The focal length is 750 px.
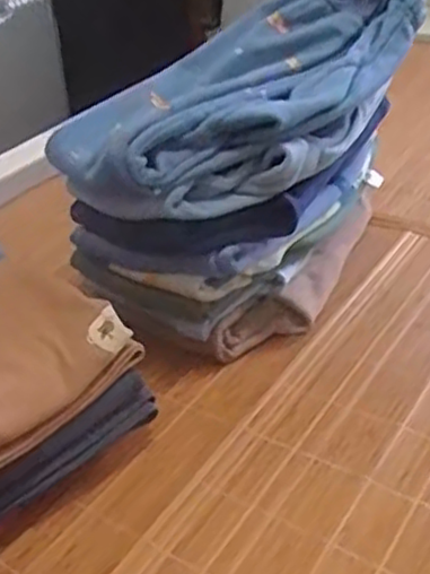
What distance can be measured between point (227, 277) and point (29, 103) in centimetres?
109.0

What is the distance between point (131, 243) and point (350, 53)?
10.21 inches

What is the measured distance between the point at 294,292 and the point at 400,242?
19.2cm

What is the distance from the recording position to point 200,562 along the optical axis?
1.735 ft

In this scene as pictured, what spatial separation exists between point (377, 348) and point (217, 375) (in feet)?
0.520

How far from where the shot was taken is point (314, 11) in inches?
29.27

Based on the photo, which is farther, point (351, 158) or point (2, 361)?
point (351, 158)

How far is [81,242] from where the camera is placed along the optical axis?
735 mm

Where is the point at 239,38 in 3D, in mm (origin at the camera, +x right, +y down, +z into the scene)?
(23, -237, 755)

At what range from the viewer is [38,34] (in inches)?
62.29

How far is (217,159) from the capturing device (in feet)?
2.107

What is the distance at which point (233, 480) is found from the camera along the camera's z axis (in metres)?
0.591

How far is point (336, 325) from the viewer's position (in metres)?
0.755

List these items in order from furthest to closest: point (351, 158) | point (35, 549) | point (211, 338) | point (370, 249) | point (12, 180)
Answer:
1. point (12, 180)
2. point (370, 249)
3. point (351, 158)
4. point (211, 338)
5. point (35, 549)

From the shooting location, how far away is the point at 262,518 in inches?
22.12

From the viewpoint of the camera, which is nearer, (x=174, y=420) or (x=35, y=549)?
(x=35, y=549)

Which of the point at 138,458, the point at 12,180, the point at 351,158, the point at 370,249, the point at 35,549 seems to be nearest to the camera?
the point at 35,549

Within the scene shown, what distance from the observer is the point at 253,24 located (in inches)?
29.86

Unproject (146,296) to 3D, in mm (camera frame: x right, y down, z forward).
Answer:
(-66, 10, 720)

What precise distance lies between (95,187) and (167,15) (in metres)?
1.131

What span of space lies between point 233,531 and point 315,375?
0.194 m

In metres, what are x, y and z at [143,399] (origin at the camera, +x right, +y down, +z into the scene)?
(-0.058, 0.092, 0.611)

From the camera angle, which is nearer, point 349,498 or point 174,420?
point 349,498
